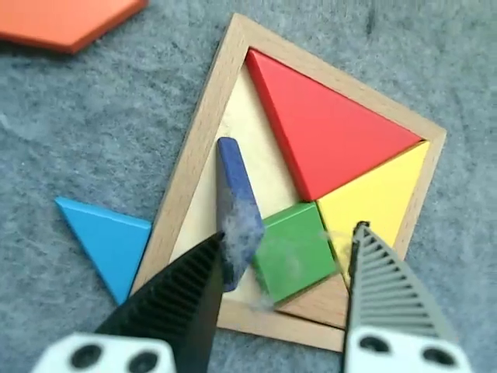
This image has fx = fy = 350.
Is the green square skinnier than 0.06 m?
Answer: yes
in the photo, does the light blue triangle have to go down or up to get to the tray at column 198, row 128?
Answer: up
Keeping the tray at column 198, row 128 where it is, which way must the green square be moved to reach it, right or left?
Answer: left
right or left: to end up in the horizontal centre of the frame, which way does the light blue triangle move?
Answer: right
